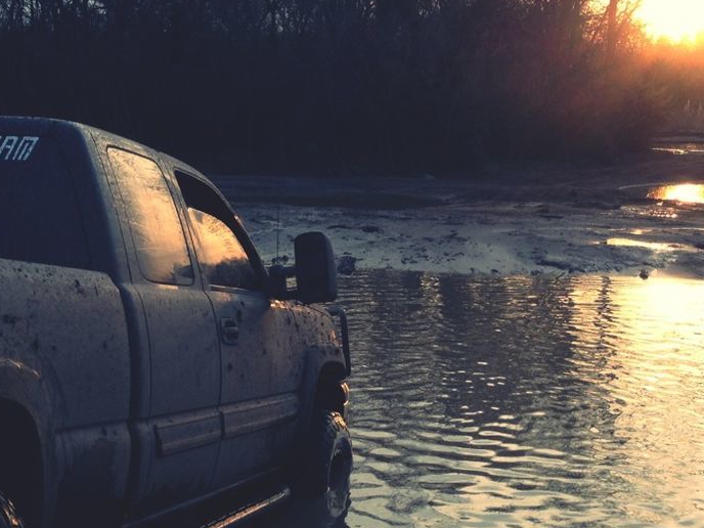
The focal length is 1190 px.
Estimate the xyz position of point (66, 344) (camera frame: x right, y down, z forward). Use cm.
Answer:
(-86, 24, 354)

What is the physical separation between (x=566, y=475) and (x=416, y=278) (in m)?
10.7

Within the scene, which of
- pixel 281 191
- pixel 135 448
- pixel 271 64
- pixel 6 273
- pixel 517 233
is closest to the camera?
pixel 6 273

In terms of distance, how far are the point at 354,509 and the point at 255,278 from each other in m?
1.76

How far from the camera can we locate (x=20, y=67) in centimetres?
3913

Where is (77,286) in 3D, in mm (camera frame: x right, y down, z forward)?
(-856, 70, 3670)

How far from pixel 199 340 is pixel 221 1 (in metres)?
37.2

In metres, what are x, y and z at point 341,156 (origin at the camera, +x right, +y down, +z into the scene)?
(-0.36, -3.59, 39.62)

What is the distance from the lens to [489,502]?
6888 mm

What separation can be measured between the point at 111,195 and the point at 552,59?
4090 cm

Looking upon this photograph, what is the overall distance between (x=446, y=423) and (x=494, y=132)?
33.5 meters

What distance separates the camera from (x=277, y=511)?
603 cm

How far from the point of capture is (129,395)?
3963 millimetres

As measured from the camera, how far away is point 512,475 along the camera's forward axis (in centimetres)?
752

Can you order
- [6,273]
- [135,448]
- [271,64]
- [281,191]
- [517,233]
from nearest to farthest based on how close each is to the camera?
1. [6,273]
2. [135,448]
3. [517,233]
4. [281,191]
5. [271,64]

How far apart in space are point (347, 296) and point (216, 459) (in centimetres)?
1106

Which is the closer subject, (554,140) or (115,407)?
(115,407)

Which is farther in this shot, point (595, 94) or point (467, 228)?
point (595, 94)

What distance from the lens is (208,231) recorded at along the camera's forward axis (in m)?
5.17

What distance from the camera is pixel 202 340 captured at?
4.60 meters

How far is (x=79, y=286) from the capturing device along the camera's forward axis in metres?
3.68

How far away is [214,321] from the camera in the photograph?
15.6 ft
